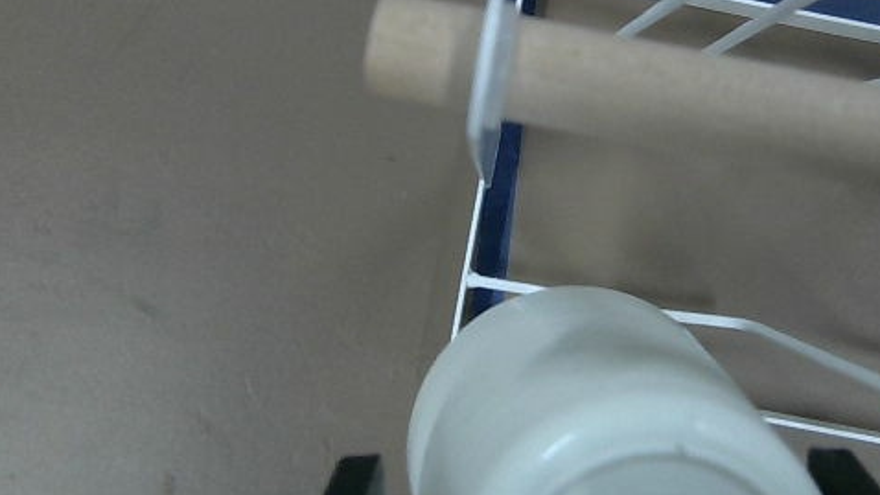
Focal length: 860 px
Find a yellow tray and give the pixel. not in the image
